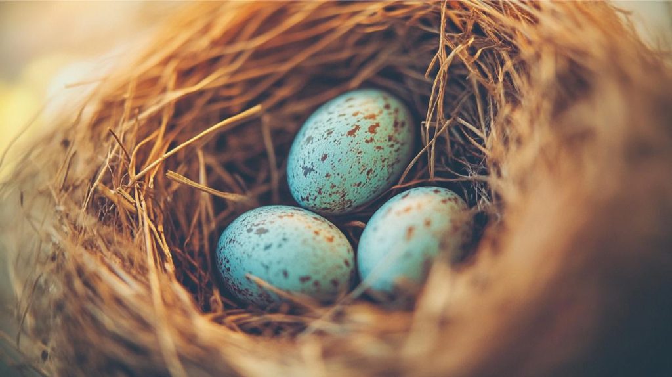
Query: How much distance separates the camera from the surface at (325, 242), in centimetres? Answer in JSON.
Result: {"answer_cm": 10.1}
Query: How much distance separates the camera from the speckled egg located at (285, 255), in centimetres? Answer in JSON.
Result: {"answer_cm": 9.9}
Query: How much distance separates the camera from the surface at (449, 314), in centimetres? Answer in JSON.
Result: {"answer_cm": 7.7}
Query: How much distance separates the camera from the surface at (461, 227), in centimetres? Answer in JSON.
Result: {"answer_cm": 9.6}
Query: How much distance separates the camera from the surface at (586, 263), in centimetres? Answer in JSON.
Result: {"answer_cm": 7.3}
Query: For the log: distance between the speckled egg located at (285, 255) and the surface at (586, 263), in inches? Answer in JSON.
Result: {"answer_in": 2.1}
